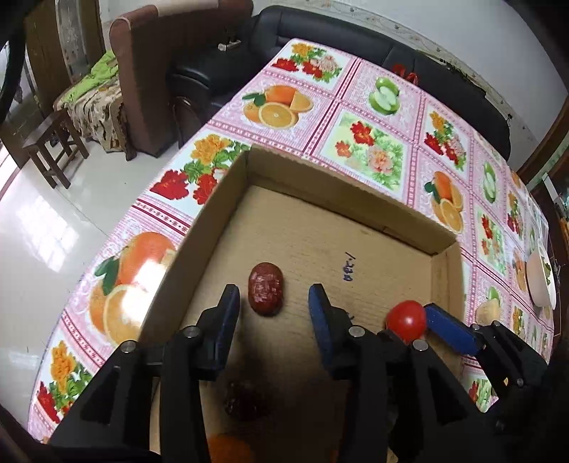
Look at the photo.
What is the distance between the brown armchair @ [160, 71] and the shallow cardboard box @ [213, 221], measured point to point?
Approximately 113.8 cm
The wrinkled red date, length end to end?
Approximately 3.4 cm
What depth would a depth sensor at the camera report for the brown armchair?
Approximately 75.9 cm
